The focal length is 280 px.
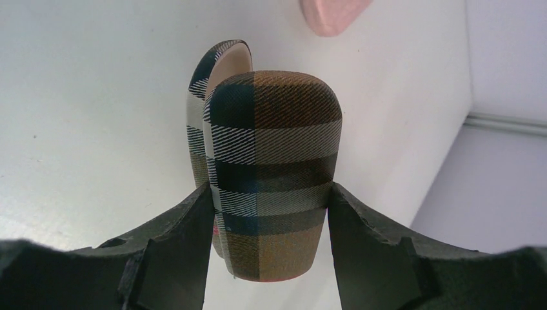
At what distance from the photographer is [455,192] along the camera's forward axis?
0.648m

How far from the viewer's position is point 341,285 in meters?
0.111

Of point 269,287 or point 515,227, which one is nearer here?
point 269,287

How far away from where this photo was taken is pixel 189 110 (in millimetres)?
122

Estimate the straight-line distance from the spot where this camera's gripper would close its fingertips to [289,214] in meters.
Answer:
0.028

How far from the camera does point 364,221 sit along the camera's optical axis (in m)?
0.091

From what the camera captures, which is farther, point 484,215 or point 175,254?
point 484,215

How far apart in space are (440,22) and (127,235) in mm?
550

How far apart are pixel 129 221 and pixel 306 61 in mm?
215

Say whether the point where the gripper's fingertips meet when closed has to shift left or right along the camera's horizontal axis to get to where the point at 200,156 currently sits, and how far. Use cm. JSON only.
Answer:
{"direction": "left", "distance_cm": 3.3}

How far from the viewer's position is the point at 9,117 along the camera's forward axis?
0.149 metres

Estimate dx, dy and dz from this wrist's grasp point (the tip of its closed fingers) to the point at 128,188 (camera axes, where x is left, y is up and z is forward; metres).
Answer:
(0.105, -0.007, 0.050)

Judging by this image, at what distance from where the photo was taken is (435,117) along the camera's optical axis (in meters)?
0.547

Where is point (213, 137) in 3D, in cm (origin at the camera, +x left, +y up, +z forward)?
(2.5, 0.7, 11.1)

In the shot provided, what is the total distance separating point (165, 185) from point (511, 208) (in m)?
0.690

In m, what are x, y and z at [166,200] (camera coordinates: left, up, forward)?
(0.088, -0.036, 0.221)

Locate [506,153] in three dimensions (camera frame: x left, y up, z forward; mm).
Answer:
(-537, 5, 638)

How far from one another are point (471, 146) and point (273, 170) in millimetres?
753

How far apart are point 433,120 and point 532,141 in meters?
0.286

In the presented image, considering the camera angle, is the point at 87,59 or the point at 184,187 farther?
the point at 184,187

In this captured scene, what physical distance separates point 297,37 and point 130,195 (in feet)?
0.660

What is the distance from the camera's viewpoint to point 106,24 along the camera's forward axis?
167 millimetres

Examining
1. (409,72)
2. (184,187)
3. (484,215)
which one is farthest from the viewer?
(484,215)

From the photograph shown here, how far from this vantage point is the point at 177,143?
215 millimetres

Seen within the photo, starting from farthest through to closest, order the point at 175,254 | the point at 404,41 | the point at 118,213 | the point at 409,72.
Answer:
1. the point at 409,72
2. the point at 404,41
3. the point at 118,213
4. the point at 175,254

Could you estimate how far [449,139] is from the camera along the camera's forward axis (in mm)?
637

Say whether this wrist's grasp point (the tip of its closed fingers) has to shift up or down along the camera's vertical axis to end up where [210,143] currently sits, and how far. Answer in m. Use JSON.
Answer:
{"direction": "up", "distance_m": 0.022}
